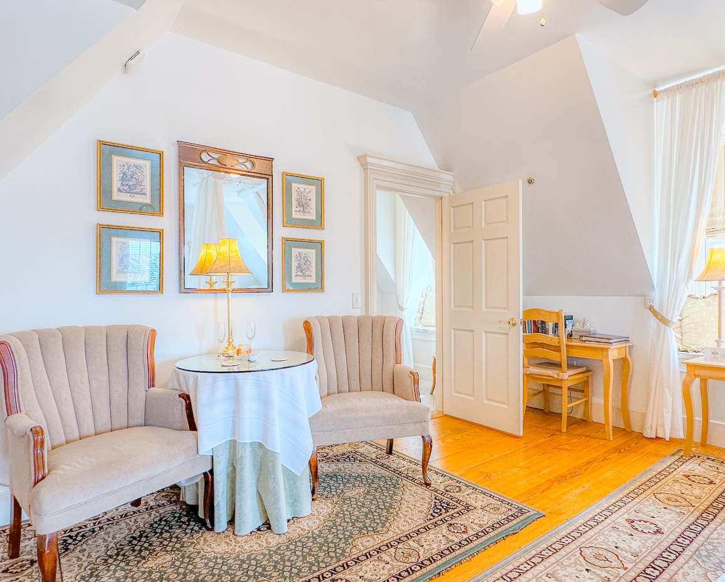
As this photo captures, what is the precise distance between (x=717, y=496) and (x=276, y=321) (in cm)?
282

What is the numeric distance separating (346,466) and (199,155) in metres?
2.23

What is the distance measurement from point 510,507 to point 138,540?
1842 mm

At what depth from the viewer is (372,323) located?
3.13 m

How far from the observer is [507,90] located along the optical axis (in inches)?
130

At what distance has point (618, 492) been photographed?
8.30 feet

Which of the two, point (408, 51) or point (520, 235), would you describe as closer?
point (408, 51)

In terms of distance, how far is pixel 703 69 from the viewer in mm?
3162

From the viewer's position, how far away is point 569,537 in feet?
6.74

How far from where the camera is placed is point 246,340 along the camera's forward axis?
3010 mm

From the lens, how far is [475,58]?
305 centimetres

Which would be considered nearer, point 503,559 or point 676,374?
point 503,559

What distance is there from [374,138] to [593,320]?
2.52 metres

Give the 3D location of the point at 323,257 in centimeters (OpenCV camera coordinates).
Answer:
(-29, -26, 338)

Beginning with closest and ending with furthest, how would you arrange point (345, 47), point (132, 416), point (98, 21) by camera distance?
point (98, 21) → point (132, 416) → point (345, 47)

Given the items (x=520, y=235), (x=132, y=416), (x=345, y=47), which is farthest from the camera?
(x=520, y=235)

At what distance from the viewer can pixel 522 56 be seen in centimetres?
303

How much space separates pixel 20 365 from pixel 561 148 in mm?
3614

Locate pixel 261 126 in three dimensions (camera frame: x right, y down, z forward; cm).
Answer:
(-71, -115, 311)

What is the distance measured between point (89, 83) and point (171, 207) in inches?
30.3

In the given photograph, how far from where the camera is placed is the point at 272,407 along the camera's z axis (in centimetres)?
210

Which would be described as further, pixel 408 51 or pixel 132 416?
pixel 408 51

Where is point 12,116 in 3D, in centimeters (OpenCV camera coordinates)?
(-131, -65, 165)
